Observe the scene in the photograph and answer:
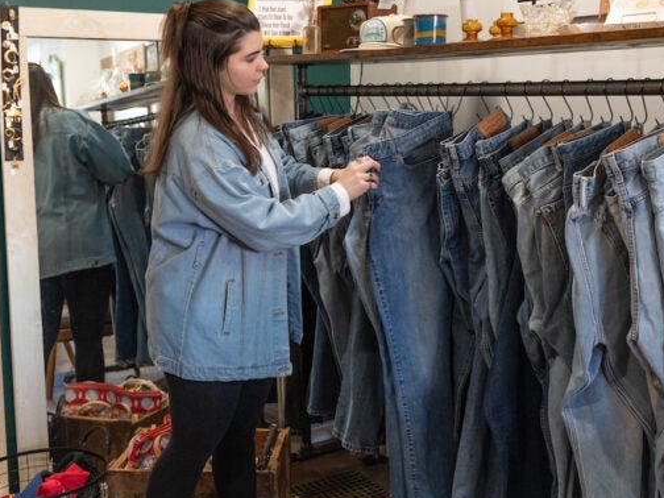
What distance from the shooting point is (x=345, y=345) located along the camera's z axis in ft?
8.42

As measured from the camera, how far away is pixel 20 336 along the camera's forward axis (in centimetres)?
294

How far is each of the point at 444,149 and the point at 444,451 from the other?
0.78m

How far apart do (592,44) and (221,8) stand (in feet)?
2.68

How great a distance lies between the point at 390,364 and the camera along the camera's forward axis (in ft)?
7.44

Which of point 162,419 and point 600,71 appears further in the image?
point 162,419

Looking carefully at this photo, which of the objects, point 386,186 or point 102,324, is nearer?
point 386,186

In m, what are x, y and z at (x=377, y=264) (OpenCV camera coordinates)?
(0.11, 0.04, 2.22)

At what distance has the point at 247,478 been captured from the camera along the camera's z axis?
7.64ft

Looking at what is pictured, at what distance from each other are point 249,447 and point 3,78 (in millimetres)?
1396

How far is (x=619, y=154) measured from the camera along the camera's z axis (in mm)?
1644

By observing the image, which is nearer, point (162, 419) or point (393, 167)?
point (393, 167)

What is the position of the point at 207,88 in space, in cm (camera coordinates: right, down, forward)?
(-28, -36, 204)

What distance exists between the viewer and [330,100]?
131 inches

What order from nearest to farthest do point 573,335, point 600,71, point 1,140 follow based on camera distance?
point 573,335, point 600,71, point 1,140

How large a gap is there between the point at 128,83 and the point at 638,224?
190cm

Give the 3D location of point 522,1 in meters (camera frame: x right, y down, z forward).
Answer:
(0.48, -0.62, 2.24)

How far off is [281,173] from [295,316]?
1.22ft

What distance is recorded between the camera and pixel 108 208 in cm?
306

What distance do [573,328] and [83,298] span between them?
178 cm

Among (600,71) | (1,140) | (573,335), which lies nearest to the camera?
(573,335)

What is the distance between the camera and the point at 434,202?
224 centimetres

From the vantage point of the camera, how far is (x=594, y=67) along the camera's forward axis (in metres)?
2.28
